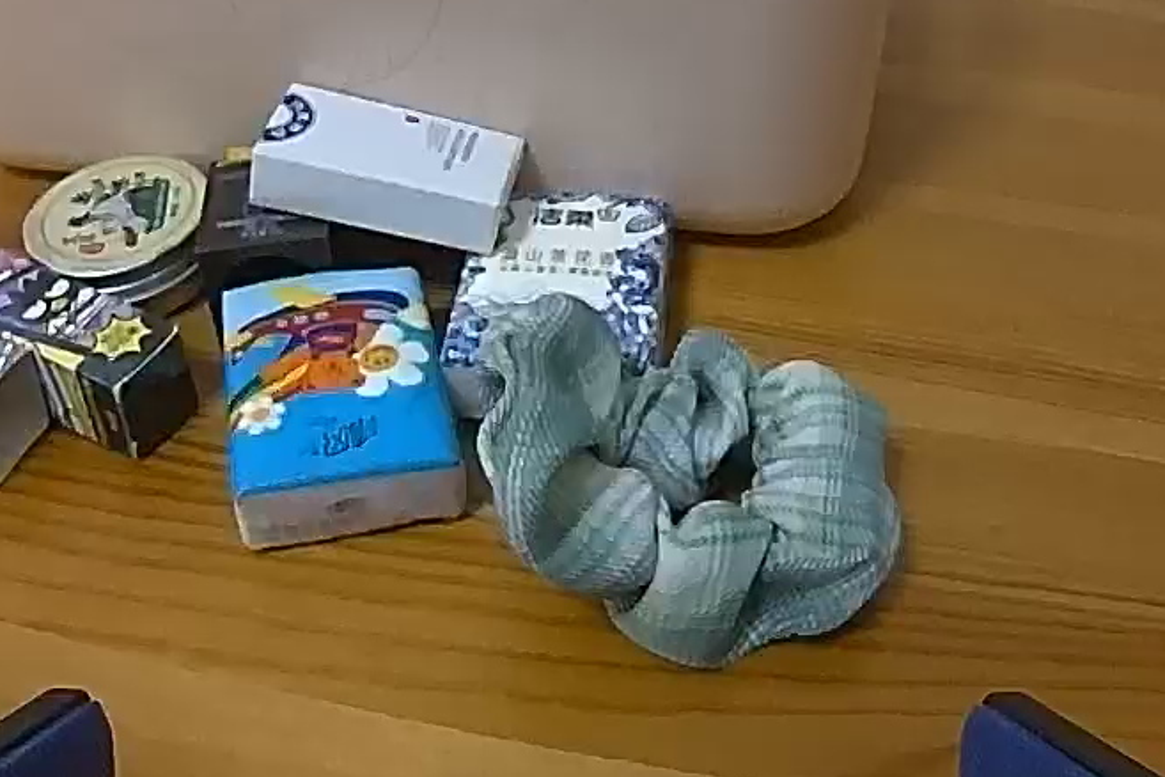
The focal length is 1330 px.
<question>If you extend the line from the green scrunchie through the blue tissue pack beyond the blue tissue pack, does it keep heading right or left horizontally?</question>
<answer>left</answer>
<question>A vertical partition drawn in the image halfway between the green scrunchie and the blue tissue pack splits the picture in two. Which part holds the blue tissue pack: left or right?</question>
<answer>left</answer>
